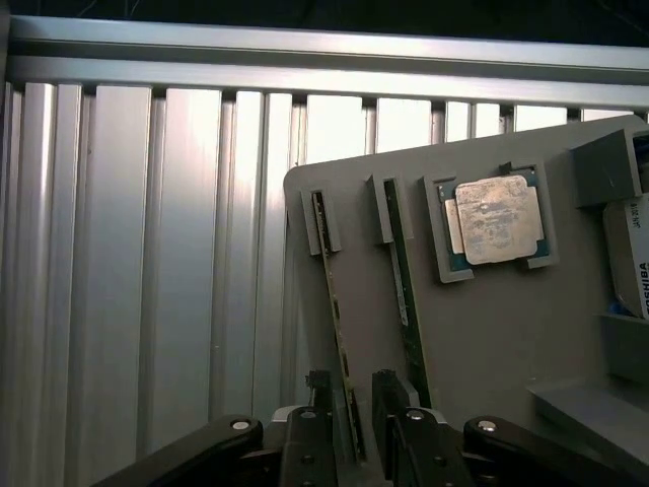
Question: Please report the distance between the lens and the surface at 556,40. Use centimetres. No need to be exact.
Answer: About 107 centimetres from the camera.

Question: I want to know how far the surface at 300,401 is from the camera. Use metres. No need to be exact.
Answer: Close to 0.22 metres.

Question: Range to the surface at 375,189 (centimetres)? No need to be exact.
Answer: 20 centimetres, roughly.

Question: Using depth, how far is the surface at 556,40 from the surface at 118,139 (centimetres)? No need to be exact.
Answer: ~124 centimetres

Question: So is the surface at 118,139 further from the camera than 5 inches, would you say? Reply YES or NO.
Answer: YES.

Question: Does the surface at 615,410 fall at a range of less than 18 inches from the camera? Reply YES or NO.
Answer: YES.

